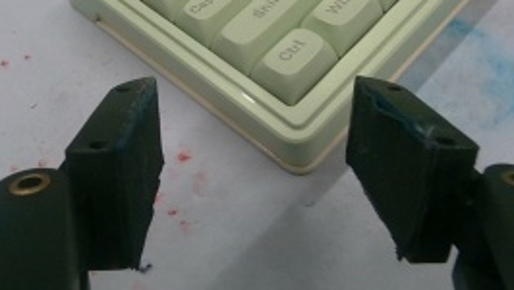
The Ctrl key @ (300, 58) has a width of 22 millimetres.
